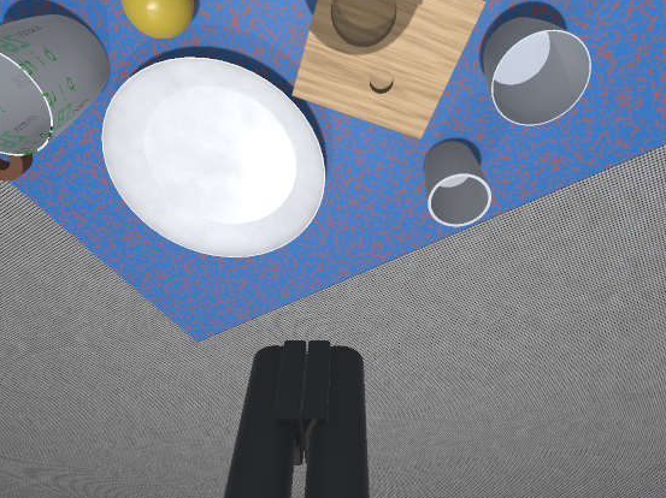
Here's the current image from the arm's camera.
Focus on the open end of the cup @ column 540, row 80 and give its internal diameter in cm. 7.2 cm.
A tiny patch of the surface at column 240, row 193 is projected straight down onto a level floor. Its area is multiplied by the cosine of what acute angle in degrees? 0°.
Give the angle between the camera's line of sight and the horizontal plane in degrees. 52°.
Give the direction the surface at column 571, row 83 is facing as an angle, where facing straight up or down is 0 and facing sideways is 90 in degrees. 86°.
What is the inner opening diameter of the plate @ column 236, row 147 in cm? 22.6 cm.
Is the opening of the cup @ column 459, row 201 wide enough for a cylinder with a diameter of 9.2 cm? Nope.
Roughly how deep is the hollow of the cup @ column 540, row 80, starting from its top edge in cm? 7.4 cm.
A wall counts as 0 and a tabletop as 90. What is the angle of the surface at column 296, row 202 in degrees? 60°.
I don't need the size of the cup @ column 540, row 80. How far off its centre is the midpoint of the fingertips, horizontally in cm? 15.2 cm.
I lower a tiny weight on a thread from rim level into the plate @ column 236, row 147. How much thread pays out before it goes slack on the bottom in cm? 2.3 cm.
